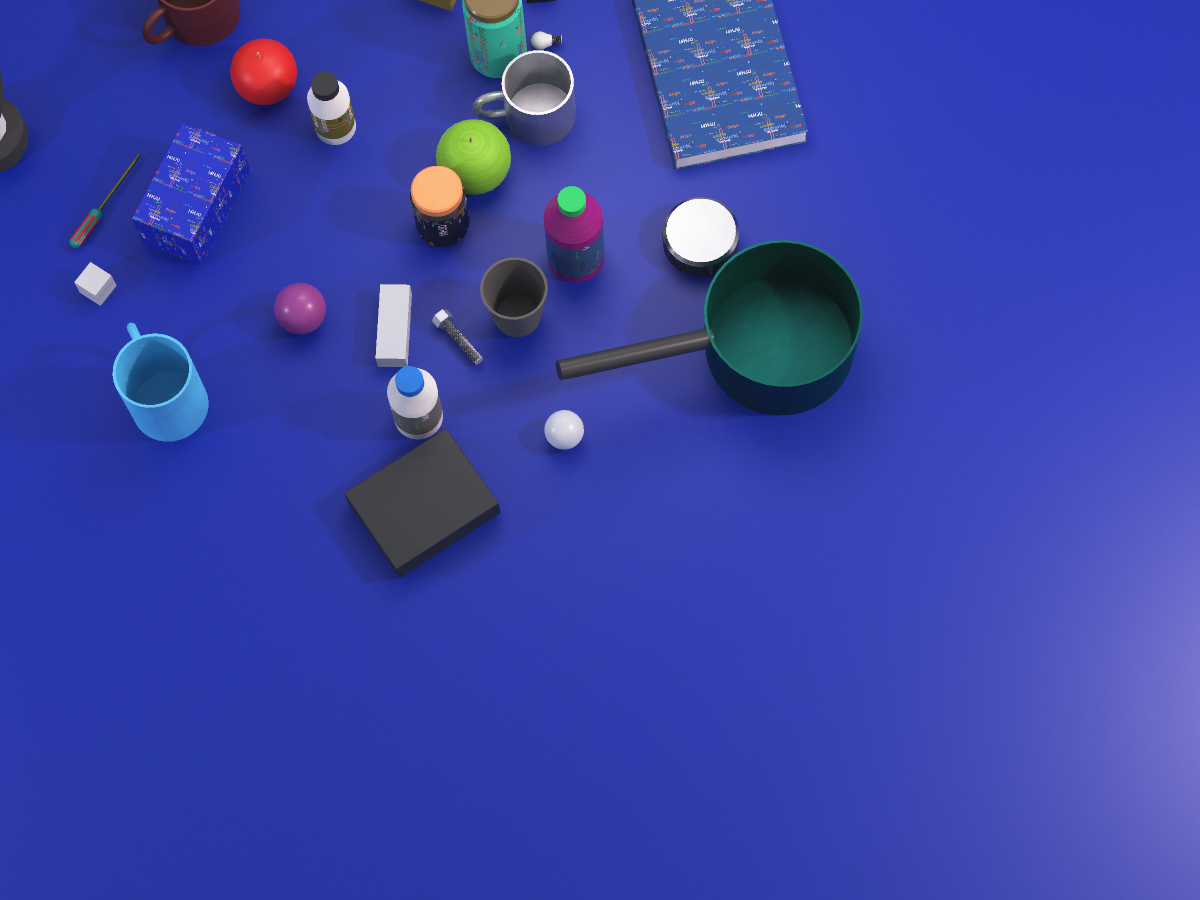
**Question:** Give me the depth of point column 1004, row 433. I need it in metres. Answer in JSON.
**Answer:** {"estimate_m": 2.82}

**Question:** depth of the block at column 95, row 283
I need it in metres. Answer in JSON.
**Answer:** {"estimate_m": 2.87}

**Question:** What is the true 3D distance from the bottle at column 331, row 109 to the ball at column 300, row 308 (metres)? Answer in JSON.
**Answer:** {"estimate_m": 0.23}

